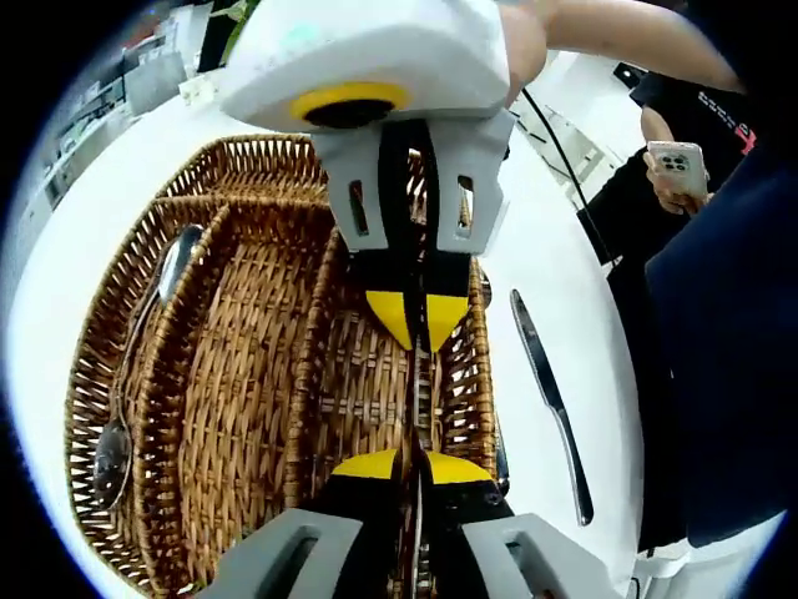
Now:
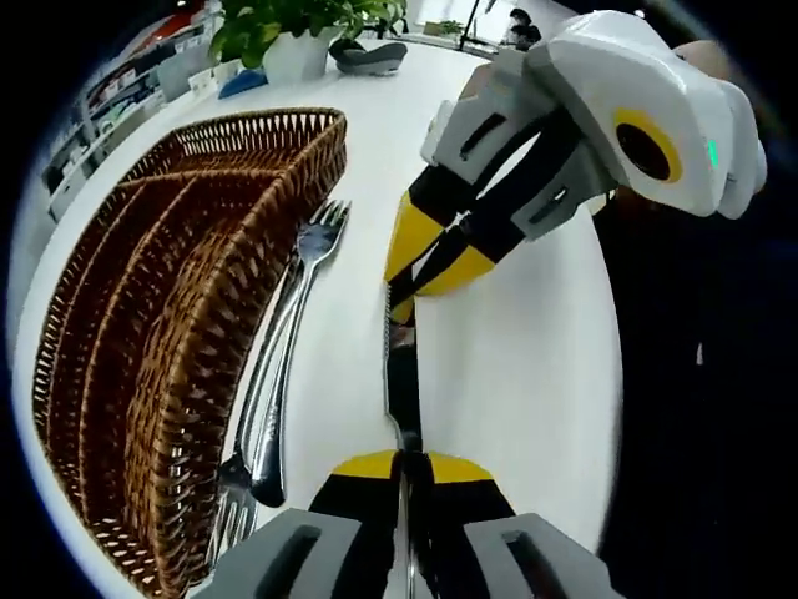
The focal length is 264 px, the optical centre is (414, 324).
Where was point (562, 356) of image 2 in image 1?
[604, 352]
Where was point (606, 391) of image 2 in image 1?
[626, 370]
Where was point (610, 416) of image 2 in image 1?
[631, 385]
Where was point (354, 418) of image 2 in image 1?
[531, 413]
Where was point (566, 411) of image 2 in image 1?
[612, 384]
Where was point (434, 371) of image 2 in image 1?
[557, 373]
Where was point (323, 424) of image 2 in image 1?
[517, 423]
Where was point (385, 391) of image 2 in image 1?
[540, 391]
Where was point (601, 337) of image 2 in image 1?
[617, 337]
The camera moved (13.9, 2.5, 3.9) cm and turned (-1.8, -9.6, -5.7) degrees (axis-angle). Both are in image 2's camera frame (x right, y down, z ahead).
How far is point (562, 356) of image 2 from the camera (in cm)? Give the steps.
Match in image 1: (604, 352)
Lens distortion: too large to triangulate
Depth: about 15.8 cm
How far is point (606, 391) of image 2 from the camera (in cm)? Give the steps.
Match in image 1: (626, 370)
Lens distortion: too large to triangulate
Depth: about 15.3 cm
